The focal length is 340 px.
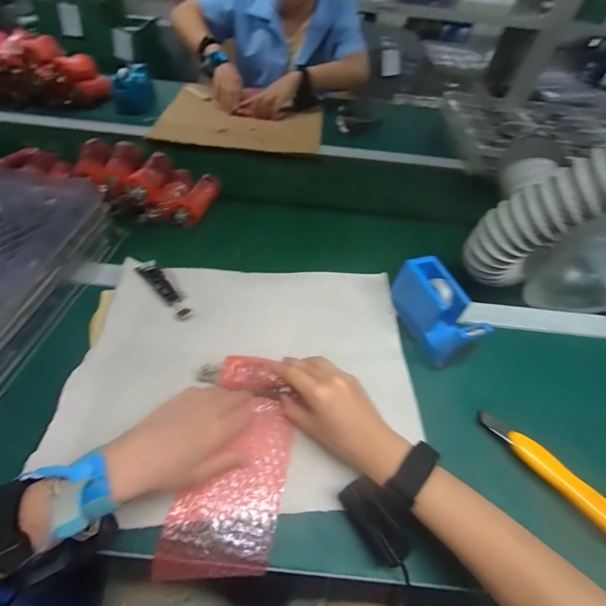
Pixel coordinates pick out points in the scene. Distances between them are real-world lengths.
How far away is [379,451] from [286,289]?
0.852 feet

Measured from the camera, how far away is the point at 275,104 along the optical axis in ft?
2.73

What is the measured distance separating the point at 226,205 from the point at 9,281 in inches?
14.26

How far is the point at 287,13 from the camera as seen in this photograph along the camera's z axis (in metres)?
0.93

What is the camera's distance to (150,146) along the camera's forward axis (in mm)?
674

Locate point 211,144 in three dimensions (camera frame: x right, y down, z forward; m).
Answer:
(-0.210, -0.363, 0.762)

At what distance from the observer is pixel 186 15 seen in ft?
2.93

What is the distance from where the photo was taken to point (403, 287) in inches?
18.20

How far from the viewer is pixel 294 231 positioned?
24.96 inches

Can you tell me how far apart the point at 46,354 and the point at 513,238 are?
58.9 cm

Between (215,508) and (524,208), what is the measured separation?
45.5cm

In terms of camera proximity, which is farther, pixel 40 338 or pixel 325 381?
pixel 40 338

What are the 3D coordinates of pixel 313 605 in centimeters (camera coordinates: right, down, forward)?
(1.4, 42.9, 47.7)

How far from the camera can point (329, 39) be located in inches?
38.78

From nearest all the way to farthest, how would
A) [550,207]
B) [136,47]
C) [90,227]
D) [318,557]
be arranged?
1. [318,557]
2. [550,207]
3. [90,227]
4. [136,47]

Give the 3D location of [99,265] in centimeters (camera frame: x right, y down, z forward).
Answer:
(-30.6, -5.6, 49.7)

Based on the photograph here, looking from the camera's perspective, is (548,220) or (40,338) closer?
(548,220)

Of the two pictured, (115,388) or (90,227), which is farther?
(90,227)

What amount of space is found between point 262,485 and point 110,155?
0.57 meters

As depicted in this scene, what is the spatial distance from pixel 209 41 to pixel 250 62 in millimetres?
186

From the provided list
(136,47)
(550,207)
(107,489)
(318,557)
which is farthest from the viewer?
(136,47)

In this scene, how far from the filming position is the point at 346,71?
3.005ft

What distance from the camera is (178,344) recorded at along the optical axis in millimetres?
425
